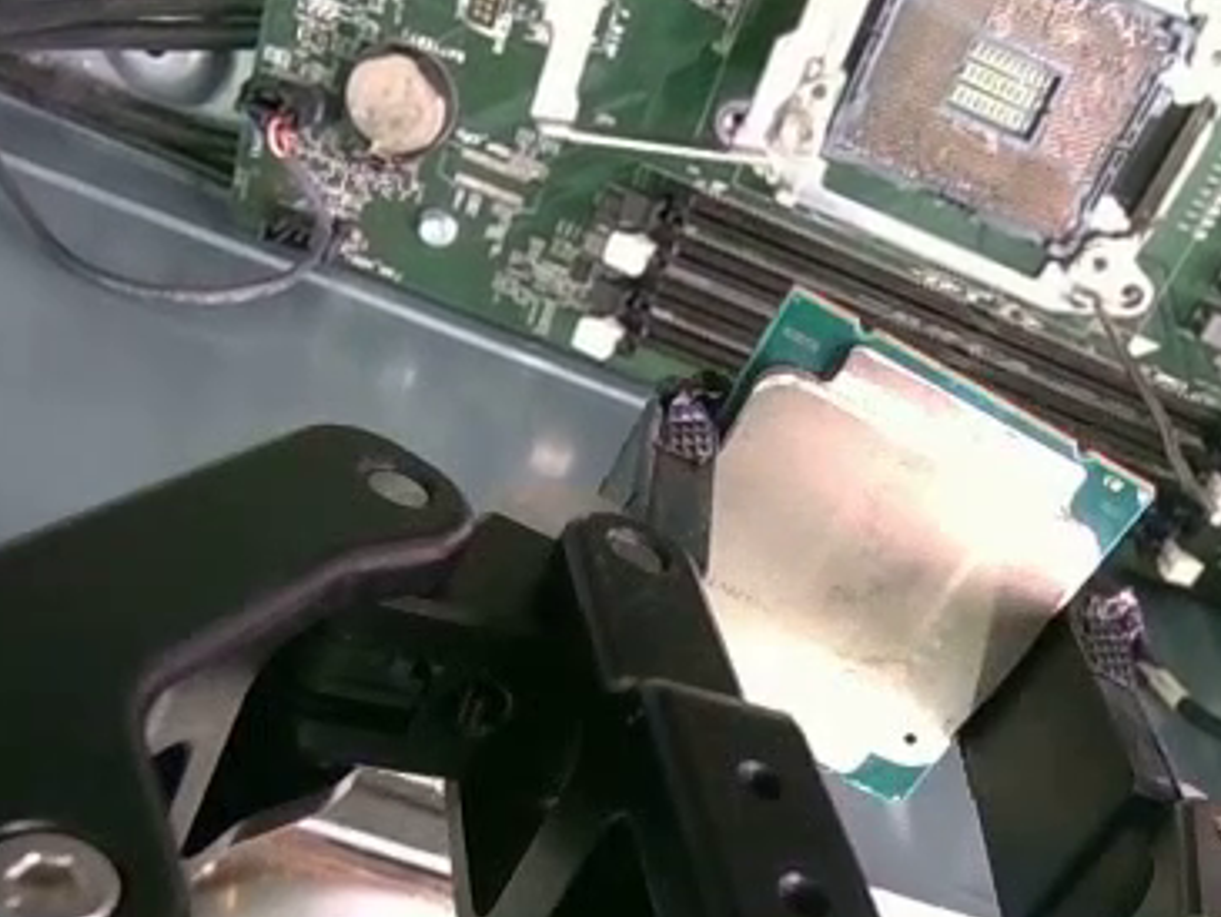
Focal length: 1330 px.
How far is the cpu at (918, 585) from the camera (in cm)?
15.6
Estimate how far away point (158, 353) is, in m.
0.247
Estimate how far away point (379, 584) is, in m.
0.100
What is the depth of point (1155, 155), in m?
0.275
